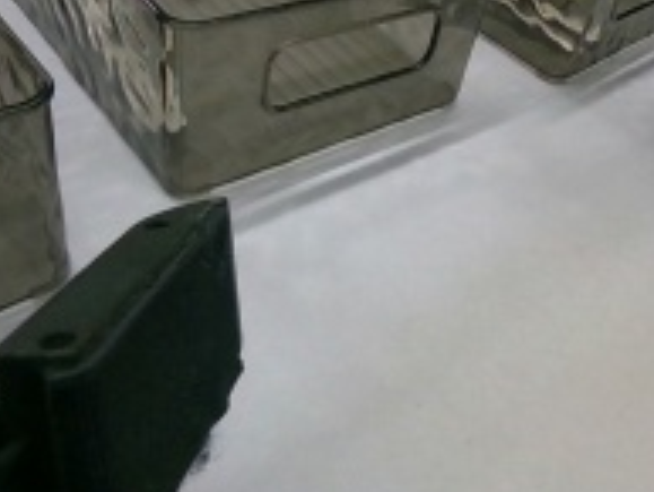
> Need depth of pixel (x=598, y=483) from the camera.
227 millimeters
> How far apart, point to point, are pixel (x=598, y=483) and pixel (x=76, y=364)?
200 millimeters
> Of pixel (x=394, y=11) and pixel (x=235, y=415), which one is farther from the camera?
pixel (x=394, y=11)
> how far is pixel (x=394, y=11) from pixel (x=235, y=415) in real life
156 millimeters
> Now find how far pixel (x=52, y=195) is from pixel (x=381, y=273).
112 millimeters
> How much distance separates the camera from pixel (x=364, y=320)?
260 millimeters
